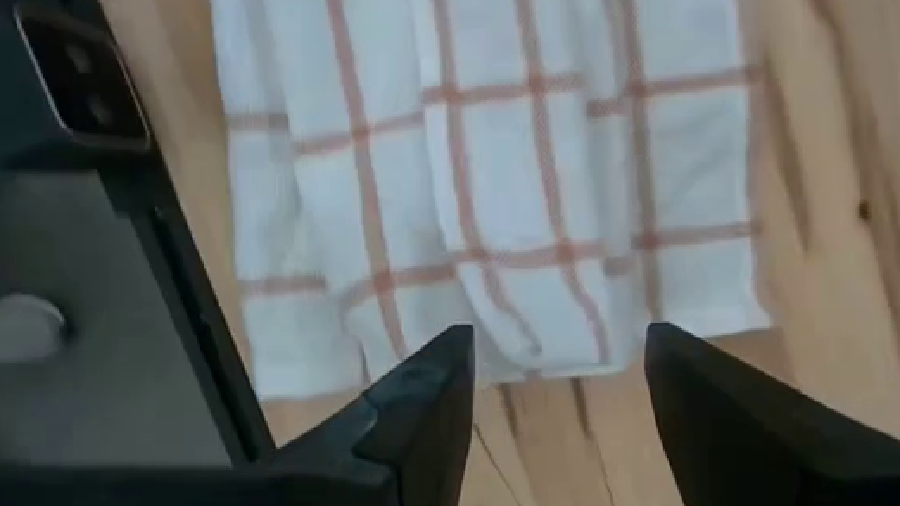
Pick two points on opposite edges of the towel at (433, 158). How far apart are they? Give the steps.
Physical span ≈ 20.9 cm
Edge pixels: (230, 174), (747, 135)
Apparent span = √((747 − 230)² + (174 − 135)²) = 518 px
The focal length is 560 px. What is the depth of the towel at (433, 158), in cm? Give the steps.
Distance = focal length × physical span / apparent span = 560 × 20.9 / 518 = 22.6 cm
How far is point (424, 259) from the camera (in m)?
0.212
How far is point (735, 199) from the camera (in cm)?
24.0
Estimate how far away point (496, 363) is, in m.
0.211
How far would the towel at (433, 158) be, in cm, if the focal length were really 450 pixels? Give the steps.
Distance = focal length × physical span / apparent span = 450 × 20.9 / 518 = 18.2 cm
